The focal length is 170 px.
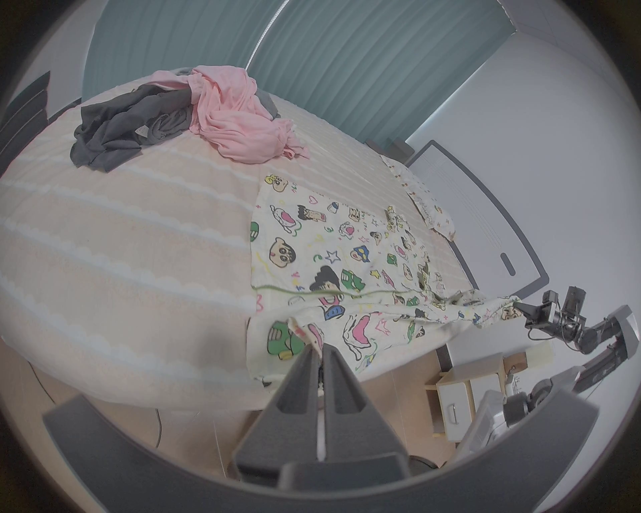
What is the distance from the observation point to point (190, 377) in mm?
113

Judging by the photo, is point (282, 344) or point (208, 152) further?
point (208, 152)

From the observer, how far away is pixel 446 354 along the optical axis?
3.132ft

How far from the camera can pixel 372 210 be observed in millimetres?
506

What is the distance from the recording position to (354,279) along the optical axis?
0.951 feet

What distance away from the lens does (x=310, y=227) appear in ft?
0.991

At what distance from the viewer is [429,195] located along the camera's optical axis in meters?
1.040

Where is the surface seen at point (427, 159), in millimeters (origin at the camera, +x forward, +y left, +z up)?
(1311, -996, 897)

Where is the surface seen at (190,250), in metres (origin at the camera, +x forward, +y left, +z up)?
(0.171, 0.148, 0.007)

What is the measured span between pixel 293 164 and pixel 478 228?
1.253 m

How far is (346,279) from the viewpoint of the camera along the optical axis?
276 millimetres

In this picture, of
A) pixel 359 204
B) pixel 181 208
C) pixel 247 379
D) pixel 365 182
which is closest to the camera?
pixel 247 379

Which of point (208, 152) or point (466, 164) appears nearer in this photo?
point (208, 152)

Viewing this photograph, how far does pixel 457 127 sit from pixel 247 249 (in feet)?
6.617

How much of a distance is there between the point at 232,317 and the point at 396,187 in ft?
3.423

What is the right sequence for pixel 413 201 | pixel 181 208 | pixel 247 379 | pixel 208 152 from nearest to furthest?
pixel 247 379, pixel 181 208, pixel 208 152, pixel 413 201

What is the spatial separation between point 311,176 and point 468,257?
1.166 metres

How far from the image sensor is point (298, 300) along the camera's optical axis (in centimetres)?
20.4

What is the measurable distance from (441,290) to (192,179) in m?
0.697

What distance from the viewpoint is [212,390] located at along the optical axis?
0.120 meters

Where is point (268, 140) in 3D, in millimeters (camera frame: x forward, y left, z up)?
(303, 103, 236)

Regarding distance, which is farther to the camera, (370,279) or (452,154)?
(452,154)

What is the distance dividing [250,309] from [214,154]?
30.4 cm
